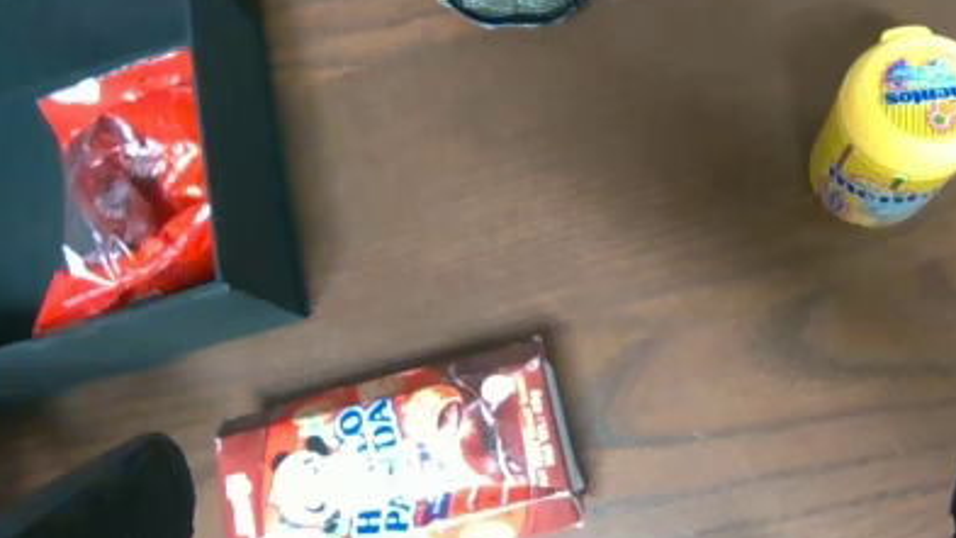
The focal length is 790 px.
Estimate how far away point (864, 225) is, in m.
0.37
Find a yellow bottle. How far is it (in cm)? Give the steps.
Pixel: (913, 115)
Opposite edges: (846, 77), (948, 178)
Apparent size = sqrt((948 - 846)^2 + (178 - 77)^2) = 144 px
True size: about 5.4 cm
Distance = focal length * true size / apparent size = 790 * 5.4 / 144 = 29.6 cm
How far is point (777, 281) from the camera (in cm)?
36.8
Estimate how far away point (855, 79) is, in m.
0.30
